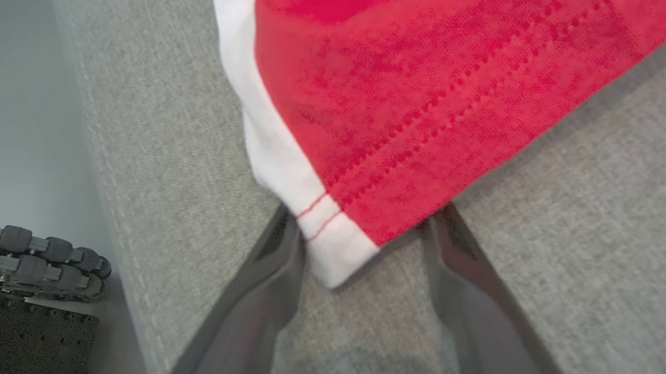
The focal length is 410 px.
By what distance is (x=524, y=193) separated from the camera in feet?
0.314

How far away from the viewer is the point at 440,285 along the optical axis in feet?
0.273

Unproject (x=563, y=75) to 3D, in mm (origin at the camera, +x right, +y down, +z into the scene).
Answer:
(50, -24, 86)

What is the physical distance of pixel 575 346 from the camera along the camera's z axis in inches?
3.24

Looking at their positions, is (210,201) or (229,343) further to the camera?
(210,201)

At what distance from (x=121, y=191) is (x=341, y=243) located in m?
0.082

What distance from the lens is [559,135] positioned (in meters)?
0.099

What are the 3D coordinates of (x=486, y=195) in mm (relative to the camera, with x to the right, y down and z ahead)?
(37, 2, 98)

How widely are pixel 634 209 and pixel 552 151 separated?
2.2 centimetres

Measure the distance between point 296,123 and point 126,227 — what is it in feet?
0.231

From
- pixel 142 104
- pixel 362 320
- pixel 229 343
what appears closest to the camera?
pixel 229 343

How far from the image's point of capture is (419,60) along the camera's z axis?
0.290 ft

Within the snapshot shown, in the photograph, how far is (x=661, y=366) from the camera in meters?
0.077

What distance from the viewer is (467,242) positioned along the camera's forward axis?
0.282ft

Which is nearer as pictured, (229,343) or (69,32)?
(229,343)

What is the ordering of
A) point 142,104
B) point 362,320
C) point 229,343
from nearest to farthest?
point 229,343
point 362,320
point 142,104

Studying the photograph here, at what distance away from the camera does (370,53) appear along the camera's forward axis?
0.296ft

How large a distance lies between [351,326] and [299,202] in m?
0.031

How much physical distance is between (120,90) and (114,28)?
0.109ft

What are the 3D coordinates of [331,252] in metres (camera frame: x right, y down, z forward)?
(0.000, 0.015, 0.097)

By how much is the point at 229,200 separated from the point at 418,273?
2.25 inches

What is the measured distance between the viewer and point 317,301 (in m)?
0.101

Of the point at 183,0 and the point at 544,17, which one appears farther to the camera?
the point at 183,0
